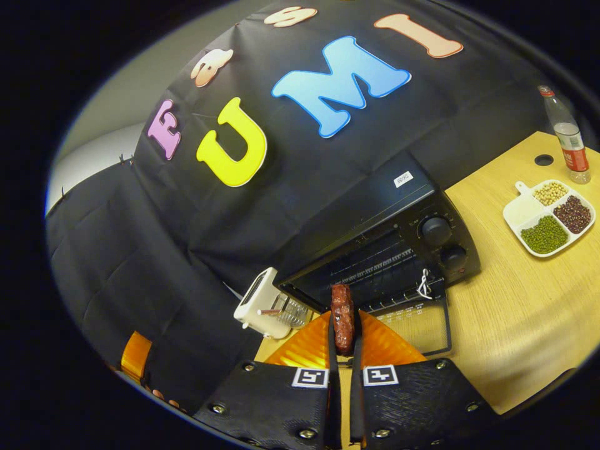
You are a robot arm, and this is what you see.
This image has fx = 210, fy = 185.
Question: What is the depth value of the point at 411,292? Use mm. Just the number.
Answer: 252

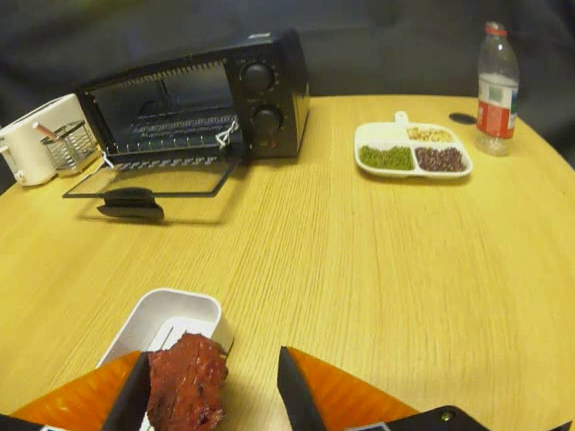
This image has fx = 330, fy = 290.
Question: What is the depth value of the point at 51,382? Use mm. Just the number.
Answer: 188

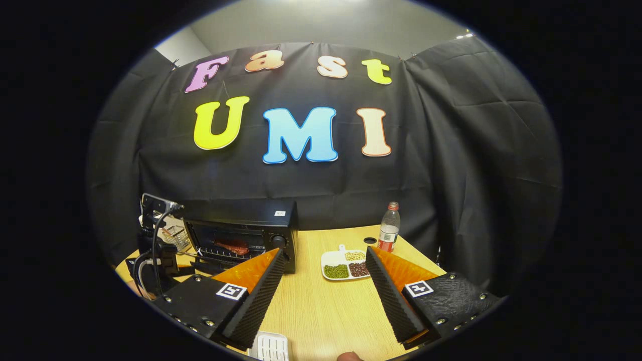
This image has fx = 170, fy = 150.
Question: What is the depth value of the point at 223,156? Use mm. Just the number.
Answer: 641

